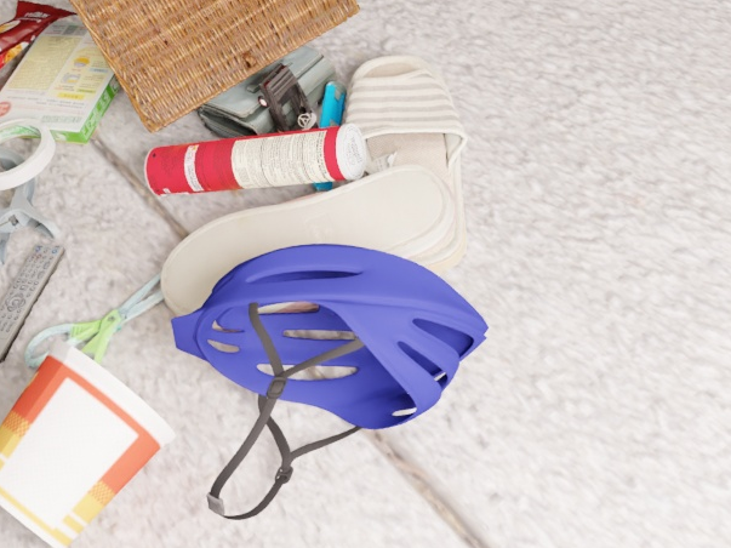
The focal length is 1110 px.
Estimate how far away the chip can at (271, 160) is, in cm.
105.1
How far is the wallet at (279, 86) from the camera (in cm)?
115.4
